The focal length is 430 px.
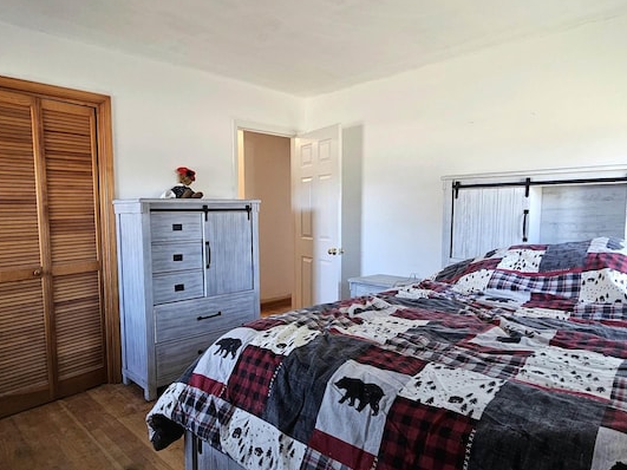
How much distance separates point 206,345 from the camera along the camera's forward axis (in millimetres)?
3056

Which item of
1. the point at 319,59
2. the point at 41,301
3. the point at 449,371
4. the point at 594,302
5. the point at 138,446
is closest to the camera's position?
the point at 449,371

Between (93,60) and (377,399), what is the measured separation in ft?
9.58

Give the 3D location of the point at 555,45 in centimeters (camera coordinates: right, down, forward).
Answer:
(151, -119, 281)

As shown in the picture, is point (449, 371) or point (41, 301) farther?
point (41, 301)

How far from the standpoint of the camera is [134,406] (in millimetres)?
2687

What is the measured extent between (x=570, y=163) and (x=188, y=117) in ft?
8.92

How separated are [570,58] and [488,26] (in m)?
0.56

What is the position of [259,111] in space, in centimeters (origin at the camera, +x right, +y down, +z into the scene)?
(-50, -111, 389)

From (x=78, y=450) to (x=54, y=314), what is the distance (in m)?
0.96

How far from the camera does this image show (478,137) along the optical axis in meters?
3.17

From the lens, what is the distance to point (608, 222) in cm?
269

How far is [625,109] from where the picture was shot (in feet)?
8.48

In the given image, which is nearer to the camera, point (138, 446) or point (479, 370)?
point (479, 370)

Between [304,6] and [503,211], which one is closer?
[304,6]

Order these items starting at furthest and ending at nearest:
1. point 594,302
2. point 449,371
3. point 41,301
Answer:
1. point 41,301
2. point 594,302
3. point 449,371

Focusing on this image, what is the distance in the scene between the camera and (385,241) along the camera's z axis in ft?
12.3

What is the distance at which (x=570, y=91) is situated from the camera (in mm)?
2757

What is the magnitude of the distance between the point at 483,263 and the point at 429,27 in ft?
4.81

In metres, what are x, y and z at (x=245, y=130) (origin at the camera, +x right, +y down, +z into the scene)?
(-0.61, -0.92, 3.81)

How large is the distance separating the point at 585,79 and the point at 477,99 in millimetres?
652

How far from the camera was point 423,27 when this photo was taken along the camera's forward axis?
8.80 feet

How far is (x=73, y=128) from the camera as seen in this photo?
111 inches
